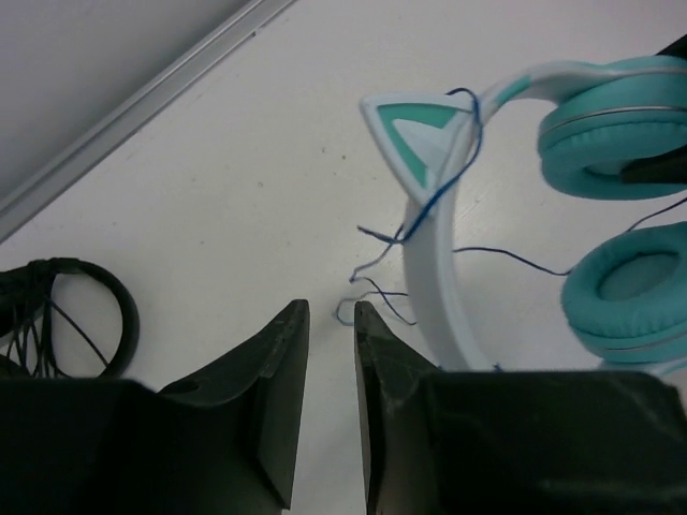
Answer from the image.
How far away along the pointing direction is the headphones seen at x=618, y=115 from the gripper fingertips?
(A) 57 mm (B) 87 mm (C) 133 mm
B
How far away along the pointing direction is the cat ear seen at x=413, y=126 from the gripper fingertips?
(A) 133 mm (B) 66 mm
B
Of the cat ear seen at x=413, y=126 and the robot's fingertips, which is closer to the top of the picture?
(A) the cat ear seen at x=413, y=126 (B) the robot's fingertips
A
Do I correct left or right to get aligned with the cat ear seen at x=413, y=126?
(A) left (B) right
B
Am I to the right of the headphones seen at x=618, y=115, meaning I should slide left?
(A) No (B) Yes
A
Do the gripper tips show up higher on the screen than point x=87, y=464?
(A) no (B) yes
B
